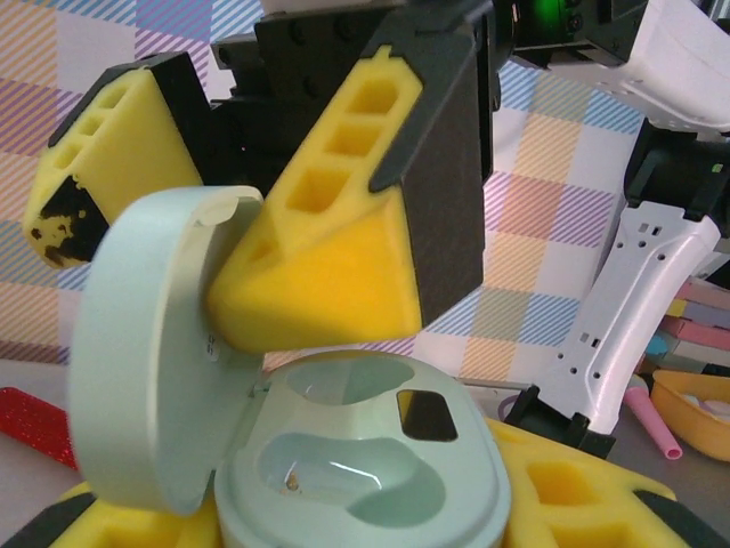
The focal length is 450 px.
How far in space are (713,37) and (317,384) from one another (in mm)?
340

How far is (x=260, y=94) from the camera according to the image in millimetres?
160

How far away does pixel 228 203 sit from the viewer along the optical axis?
6.7cm

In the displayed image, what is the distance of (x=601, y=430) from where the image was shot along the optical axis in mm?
365

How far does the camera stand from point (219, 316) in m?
0.071

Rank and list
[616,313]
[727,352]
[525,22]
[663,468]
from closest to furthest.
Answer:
[525,22], [616,313], [663,468], [727,352]

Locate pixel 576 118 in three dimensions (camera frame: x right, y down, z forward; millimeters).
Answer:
(320, -231, 652)

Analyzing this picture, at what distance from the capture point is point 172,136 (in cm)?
14.5

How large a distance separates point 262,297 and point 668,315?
0.895 metres

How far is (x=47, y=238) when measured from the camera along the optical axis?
0.120m

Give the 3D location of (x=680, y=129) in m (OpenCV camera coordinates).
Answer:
(0.252, -0.114, 0.347)

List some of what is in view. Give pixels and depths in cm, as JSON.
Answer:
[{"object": "mint charging case", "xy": [378, 481], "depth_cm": 6.4}]

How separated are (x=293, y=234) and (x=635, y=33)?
232 millimetres

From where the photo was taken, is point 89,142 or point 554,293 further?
point 554,293

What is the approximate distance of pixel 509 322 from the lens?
0.734 meters

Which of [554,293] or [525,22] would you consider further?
[554,293]

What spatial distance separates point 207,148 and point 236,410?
11.2cm

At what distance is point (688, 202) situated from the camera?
36.0 cm
